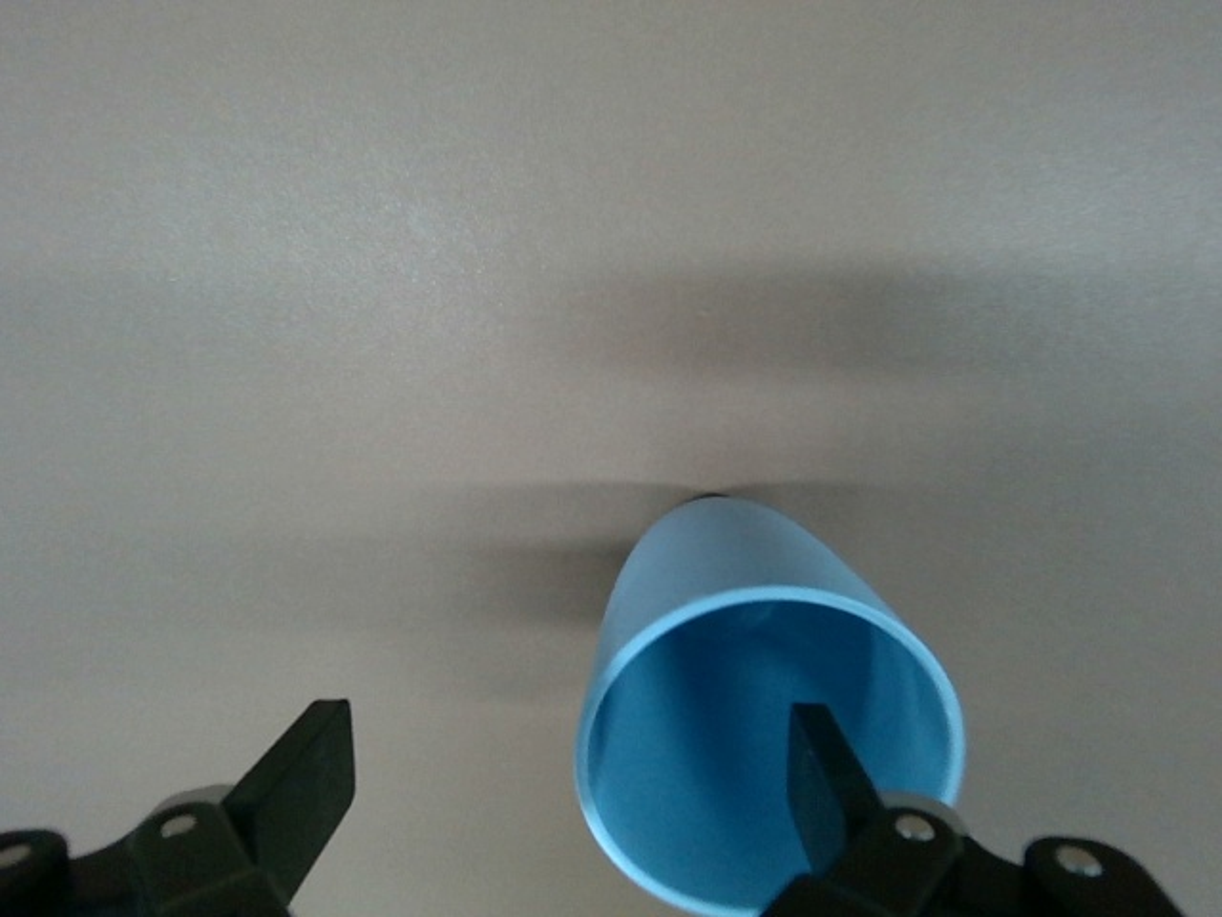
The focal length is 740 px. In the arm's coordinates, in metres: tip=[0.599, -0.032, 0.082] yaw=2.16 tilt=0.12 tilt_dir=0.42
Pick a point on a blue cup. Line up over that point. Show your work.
Blue cup: at (736, 621)
Going straight down, the gripper lands at: (591, 600)
Gap right in the image ≈ 0.049 m
Gap up in the image ≈ -0.008 m
Image right, in the arm's axes = (cos(yaw), sin(yaw)) = (cos(2.16), sin(2.16)) = (-0.556, 0.831)
Image up, in the arm's axes = (-sin(yaw), cos(yaw)) = (-0.831, -0.556)
Move = gap right × image right + gap up × image up = 0.049 × (-0.556, 0.831) + (-0.008) × (-0.831, -0.556) = (-0.021, 0.045) m
Target = tip + move = (0.599, -0.032) + (-0.021, 0.045) = (0.578, 0.013) m
Length of the move = √((-0.021)² + 0.045²) = 0.050 m
Lined up already (within 0.02 m)? 0.050 ≥ 0.02, so no
